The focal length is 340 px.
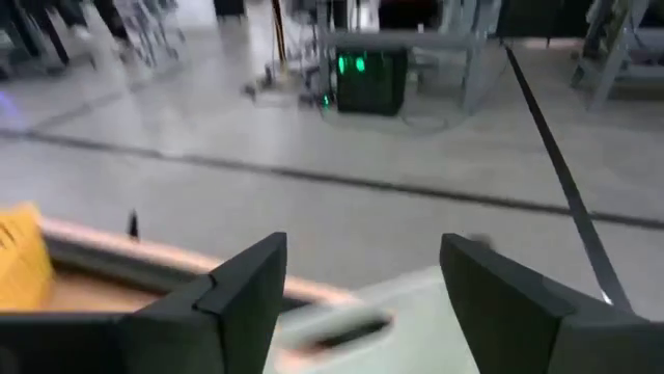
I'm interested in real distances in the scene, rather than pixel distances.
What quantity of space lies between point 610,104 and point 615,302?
7.076 ft

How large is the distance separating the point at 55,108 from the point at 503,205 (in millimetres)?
3573

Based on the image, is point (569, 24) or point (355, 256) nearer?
point (355, 256)

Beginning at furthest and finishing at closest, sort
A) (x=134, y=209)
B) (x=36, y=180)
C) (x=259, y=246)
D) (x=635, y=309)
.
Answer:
(x=36, y=180), (x=134, y=209), (x=635, y=309), (x=259, y=246)

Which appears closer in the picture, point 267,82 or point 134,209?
point 134,209

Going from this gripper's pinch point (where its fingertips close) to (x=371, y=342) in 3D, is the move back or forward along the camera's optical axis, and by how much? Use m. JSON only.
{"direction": "forward", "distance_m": 0.045}

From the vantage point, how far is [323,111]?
2.665 meters

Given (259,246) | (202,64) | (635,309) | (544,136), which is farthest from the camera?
(202,64)

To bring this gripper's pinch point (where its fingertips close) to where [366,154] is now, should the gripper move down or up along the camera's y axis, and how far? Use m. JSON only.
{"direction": "up", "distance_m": 0.233}

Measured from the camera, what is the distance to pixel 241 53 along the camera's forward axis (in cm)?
410.7

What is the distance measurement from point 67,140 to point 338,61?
200.9 cm

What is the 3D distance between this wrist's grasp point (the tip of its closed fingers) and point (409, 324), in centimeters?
5.9

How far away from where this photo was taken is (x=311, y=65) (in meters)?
3.146

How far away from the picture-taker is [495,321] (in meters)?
0.075

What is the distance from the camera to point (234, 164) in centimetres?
203.1

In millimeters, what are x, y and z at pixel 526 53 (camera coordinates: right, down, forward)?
(2277, -1589, 3934)

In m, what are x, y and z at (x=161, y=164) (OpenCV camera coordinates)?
(-1.049, -0.147, 2.053)

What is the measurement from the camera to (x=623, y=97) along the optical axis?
2749 mm

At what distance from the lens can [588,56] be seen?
9.439 ft

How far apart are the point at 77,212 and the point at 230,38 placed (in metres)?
3.849

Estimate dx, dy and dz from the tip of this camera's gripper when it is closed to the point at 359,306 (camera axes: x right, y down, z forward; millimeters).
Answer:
(1, 33, 37)

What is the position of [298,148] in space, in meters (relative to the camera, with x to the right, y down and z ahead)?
(-0.223, -0.262, 2.179)

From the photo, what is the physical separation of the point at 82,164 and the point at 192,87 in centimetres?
143.4

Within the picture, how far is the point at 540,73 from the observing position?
3.326m

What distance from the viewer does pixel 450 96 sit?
2895 millimetres

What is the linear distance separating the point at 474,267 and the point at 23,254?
274mm

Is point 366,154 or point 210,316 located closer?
point 210,316
